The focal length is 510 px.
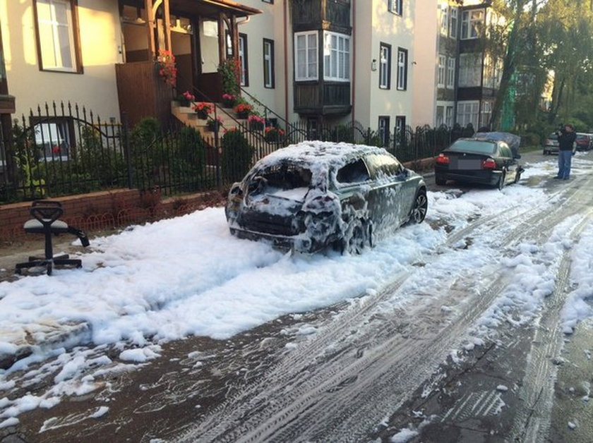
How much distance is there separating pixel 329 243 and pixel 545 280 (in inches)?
110

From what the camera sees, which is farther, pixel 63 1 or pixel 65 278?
pixel 63 1

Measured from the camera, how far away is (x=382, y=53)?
80.9ft

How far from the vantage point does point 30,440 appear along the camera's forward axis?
338cm

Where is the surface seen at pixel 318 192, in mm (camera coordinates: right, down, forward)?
(294, -391, 7016)

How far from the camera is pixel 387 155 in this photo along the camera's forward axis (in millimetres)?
9250

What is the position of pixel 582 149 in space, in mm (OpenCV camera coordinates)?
(20264, -5122, 36312)

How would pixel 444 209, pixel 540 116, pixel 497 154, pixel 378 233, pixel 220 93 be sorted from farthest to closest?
pixel 540 116 → pixel 220 93 → pixel 497 154 → pixel 444 209 → pixel 378 233

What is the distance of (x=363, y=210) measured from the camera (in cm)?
765

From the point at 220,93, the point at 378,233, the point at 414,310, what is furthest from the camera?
the point at 220,93

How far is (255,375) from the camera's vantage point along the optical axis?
13.9 ft

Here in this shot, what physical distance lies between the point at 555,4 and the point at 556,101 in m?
17.3

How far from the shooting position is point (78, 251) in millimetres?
7617

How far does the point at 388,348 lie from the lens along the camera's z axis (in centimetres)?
473

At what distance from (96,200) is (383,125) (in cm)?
1863

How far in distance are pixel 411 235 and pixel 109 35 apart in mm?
10682

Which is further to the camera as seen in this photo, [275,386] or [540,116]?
[540,116]

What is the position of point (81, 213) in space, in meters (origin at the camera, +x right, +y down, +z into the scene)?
(-3.73, -0.14, 8.90)

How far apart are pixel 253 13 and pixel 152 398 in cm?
1608

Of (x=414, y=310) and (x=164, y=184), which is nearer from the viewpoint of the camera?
(x=414, y=310)

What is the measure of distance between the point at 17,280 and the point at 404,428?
4.91m

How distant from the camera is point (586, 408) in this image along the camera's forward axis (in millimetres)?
3750

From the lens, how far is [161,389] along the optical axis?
4.04 meters
